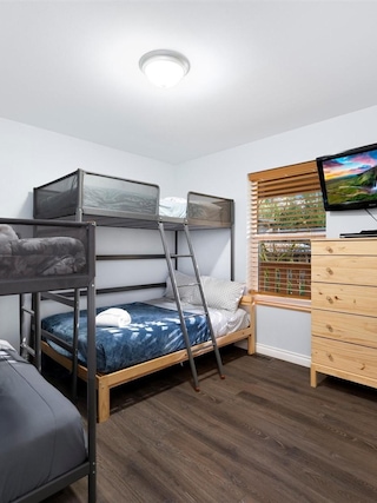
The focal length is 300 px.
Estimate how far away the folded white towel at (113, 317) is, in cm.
243.6
